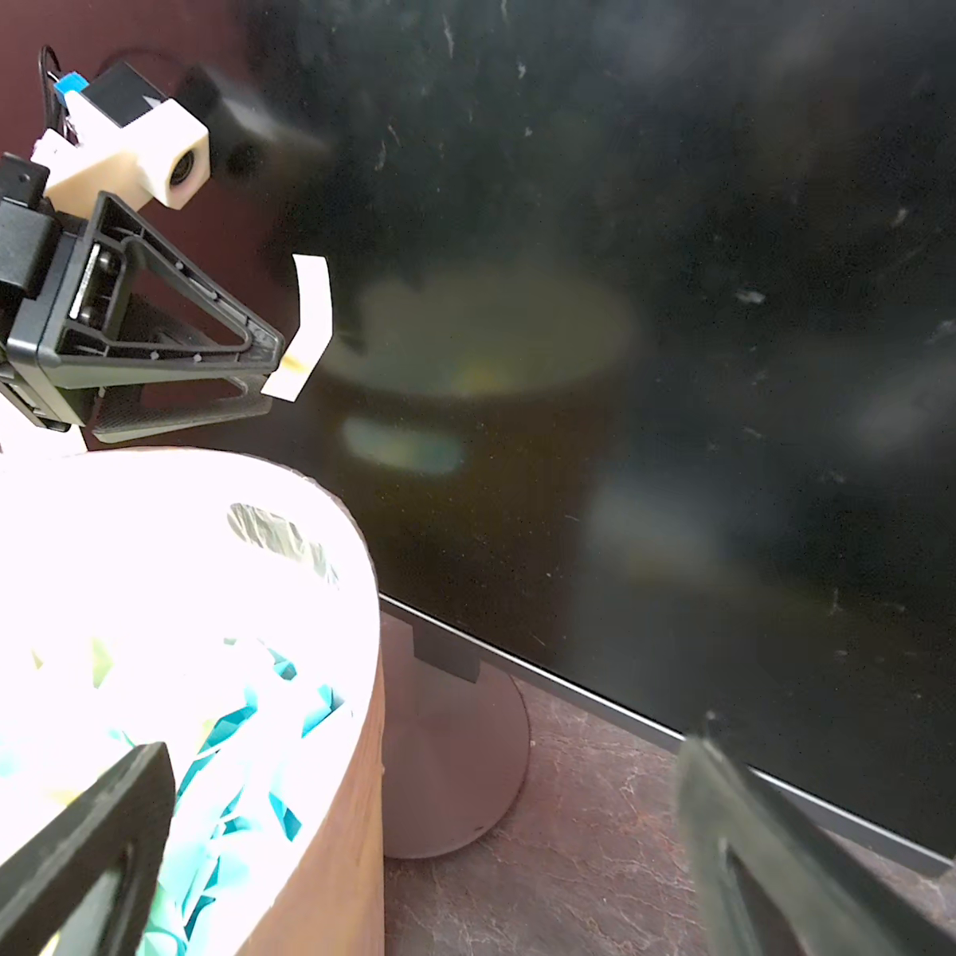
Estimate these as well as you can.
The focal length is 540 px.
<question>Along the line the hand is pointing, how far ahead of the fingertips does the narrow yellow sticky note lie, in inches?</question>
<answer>About 8 in.</answer>
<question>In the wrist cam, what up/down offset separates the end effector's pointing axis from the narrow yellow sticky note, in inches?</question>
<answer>1 in up.</answer>
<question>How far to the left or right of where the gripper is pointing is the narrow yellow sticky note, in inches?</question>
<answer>2 in to the left.</answer>
